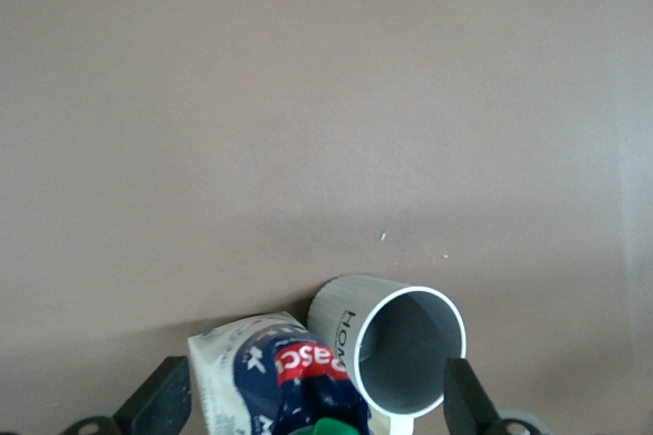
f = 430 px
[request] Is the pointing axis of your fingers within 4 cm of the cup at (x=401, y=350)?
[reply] no
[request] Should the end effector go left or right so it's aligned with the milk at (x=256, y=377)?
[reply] left
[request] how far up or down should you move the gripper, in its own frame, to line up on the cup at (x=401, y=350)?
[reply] 5.0 cm down
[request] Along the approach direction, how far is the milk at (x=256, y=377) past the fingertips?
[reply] ~1.9 cm
